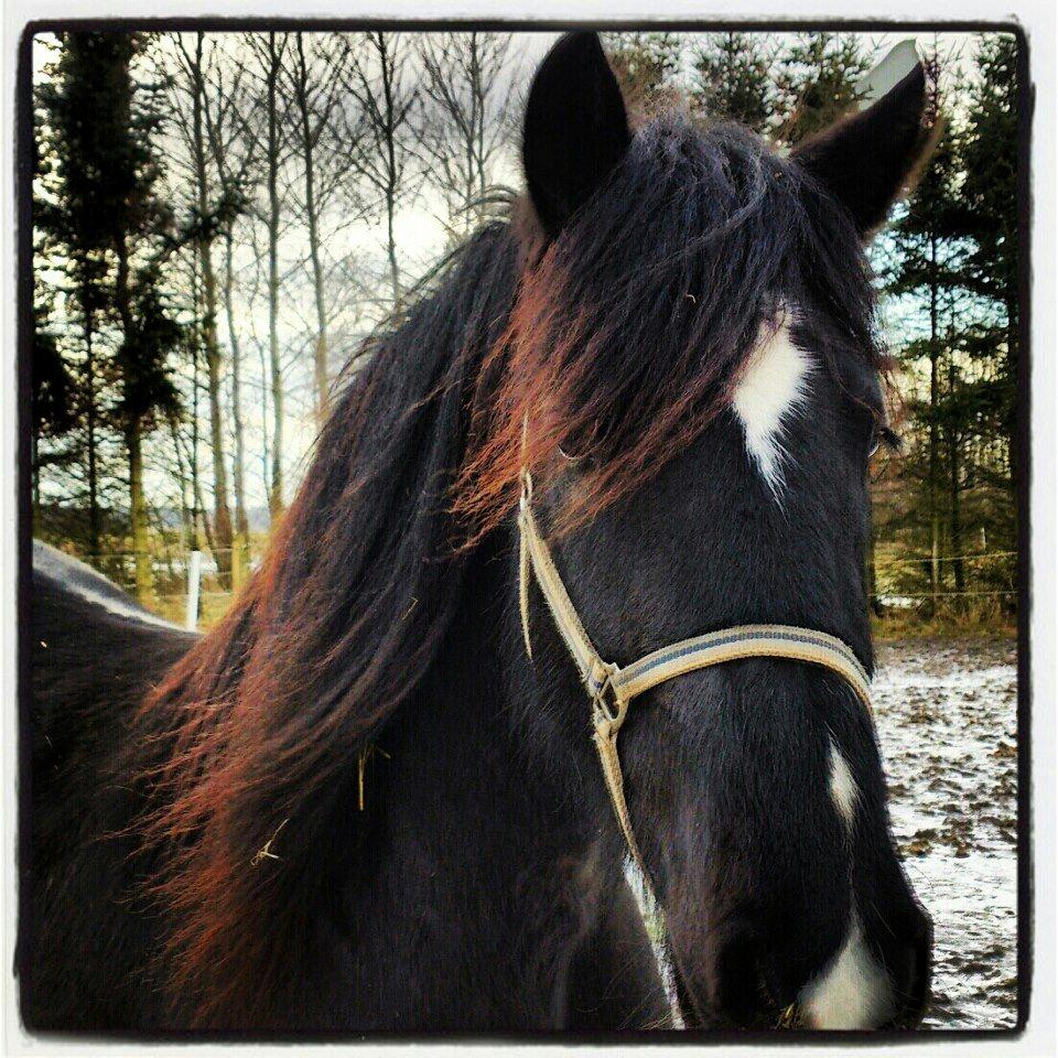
Prompt: Let me know the depth of the horse at x=427, y=688. Use a full sentence.
Response: Measured from the camera, the horse at x=427, y=688 is 102.2 centimeters away.

Prompt: Which of pixel x=868, y=819 or pixel x=244, y=382 is the shorter distance from the camera? Use a full sentence.
Response: Looking at pixel x=868, y=819 and pixel x=244, y=382, the camera sits closer to pixel x=868, y=819.

Prompt: Along the viewing direction, how far away is pixel x=476, y=670? Use a full sentence.
Response: From where the picture was taken, pixel x=476, y=670 is about 101.6 centimeters away.

Prompt: Find the distance between pixel x=118, y=125 and the camera. Use a full sentence.
Response: The depth of pixel x=118, y=125 is 124.2 centimeters.

Prompt: How distant is pixel x=868, y=819 from the horse at x=427, y=688? Use a full sentence.
Response: A string stretched from the horse at x=427, y=688 to pixel x=868, y=819 would measure 37.0 centimeters.

